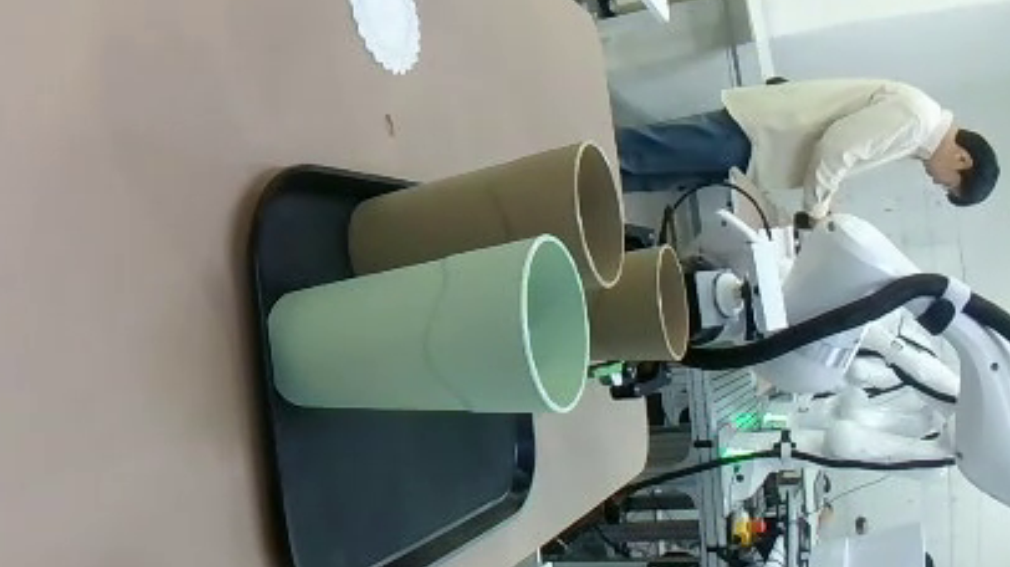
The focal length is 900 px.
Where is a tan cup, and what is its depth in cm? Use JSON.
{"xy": [558, 190], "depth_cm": 48.6}
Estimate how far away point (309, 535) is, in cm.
49.9
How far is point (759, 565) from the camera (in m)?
2.483
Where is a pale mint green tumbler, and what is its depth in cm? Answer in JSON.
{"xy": [476, 331], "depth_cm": 40.9}
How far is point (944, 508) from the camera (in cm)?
469.4
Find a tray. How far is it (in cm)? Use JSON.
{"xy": [376, 493], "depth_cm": 56.5}
